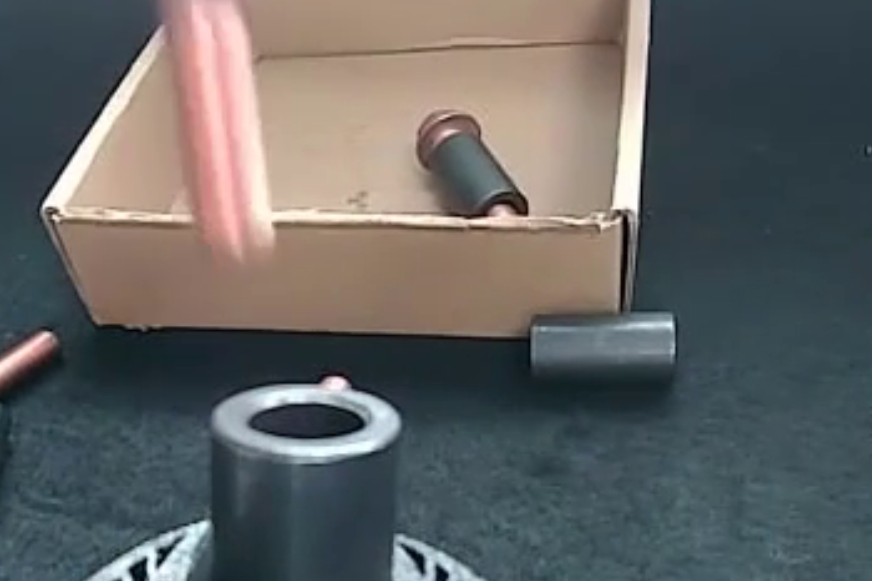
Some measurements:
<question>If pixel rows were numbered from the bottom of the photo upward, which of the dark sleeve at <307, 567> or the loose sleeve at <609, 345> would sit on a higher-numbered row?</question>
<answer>The loose sleeve.</answer>
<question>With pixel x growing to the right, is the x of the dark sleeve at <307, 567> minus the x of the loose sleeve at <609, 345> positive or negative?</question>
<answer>Negative.</answer>
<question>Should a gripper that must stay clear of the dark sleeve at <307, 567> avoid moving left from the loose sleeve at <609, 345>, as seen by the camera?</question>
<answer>Yes.</answer>
